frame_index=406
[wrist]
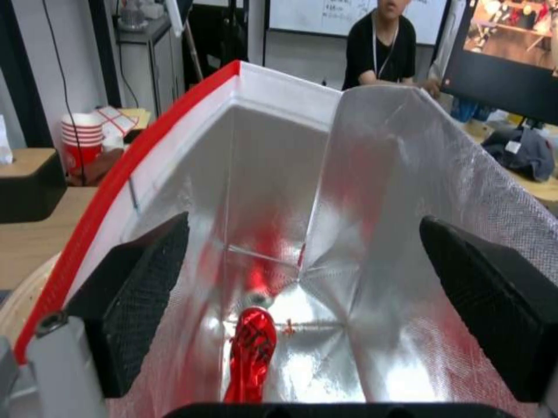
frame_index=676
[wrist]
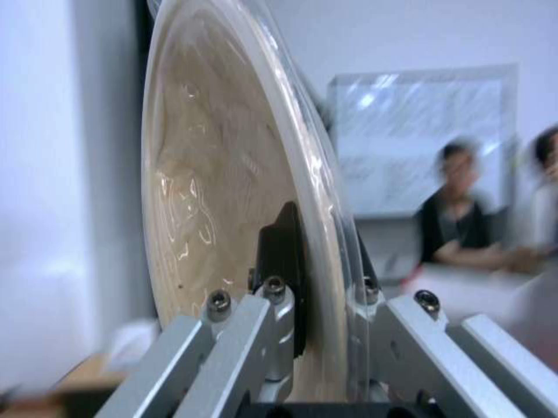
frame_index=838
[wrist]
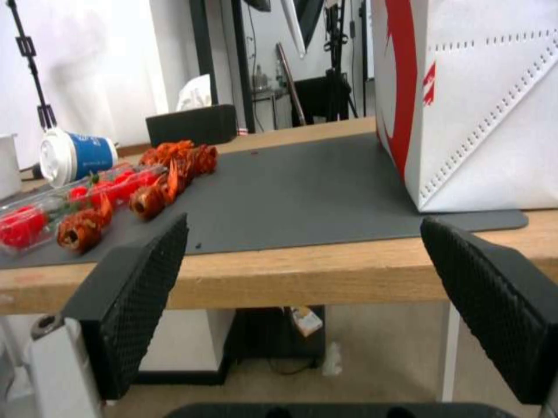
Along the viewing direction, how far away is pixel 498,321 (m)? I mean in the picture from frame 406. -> roughly 0.08 meters
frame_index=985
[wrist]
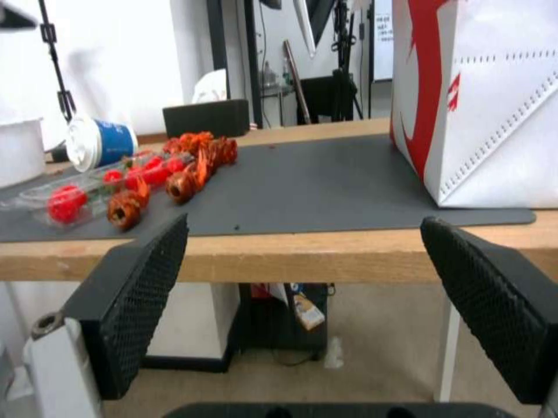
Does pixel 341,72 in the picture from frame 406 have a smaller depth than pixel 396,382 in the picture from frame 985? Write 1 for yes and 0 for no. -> 0
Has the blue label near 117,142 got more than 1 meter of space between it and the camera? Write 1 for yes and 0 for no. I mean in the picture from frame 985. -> 0
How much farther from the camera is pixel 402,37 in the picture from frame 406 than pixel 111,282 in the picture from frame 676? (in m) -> 0.96 meters
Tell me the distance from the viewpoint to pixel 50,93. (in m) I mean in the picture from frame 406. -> roughly 0.83 meters
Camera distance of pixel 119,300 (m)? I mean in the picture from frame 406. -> roughly 0.07 meters
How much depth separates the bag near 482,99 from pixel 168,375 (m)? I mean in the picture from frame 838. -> roughly 1.00 meters
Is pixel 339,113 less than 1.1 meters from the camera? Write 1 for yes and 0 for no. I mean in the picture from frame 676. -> 0
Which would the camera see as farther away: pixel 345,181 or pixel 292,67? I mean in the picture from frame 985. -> pixel 292,67
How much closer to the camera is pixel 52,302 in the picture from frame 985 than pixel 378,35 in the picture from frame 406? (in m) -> 0.39 meters
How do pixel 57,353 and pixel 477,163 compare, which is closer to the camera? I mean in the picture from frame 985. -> pixel 57,353
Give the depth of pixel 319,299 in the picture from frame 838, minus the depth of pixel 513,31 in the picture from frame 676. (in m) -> -2.20 meters
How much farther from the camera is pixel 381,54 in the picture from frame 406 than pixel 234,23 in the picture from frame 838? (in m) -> 0.36 meters
